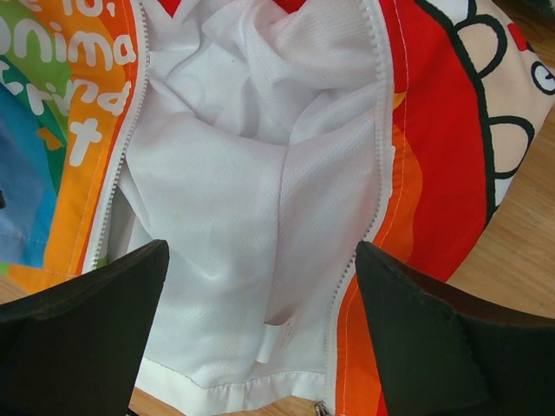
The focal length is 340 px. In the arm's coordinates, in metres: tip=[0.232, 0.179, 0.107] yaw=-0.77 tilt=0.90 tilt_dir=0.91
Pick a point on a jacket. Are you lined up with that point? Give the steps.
Jacket: at (321, 101)
Where the gripper would land, going straight down: (265, 246)
Error right in the image ~ 0.027 m
Error up in the image ~ 0.077 m
Image right, in the arm's axes = (cos(yaw), sin(yaw)) = (cos(-0.77), sin(-0.77)) = (0.718, -0.696)
Image up, in the arm's axes = (-sin(yaw), cos(yaw)) = (0.696, 0.718)
Move = error right * image right + error up * image up = 0.027 * (0.718, -0.696) + 0.077 * (0.696, 0.718) = (0.073, 0.036) m
New position = tip + move = (0.232, 0.179) + (0.073, 0.036) = (0.305, 0.215) m
Distance to move = sqrt(0.073**2 + 0.036**2) = 0.081 m
Lined up (within 0.02 m)? 0.081 >= 0.02, so no
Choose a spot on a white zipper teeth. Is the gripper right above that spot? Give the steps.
White zipper teeth: at (143, 17)
Where the gripper would land, going straight down: (265, 246)
Error right in the image ~ -0.097 m
Error up in the image ~ 0.154 m
Image right, in the arm's axes = (cos(yaw), sin(yaw)) = (cos(-0.77), sin(-0.77)) = (0.718, -0.696)
Image up, in the arm's axes = (-sin(yaw), cos(yaw)) = (0.696, 0.718)
Move = error right * image right + error up * image up = -0.097 * (0.718, -0.696) + 0.154 * (0.696, 0.718) = (0.038, 0.178) m
New position = tip + move = (0.232, 0.179) + (0.038, 0.178) = (0.270, 0.357) m
Distance to move = sqrt(0.038**2 + 0.178**2) = 0.182 m
Lined up (within 0.02 m)? 0.182 >= 0.02, so no
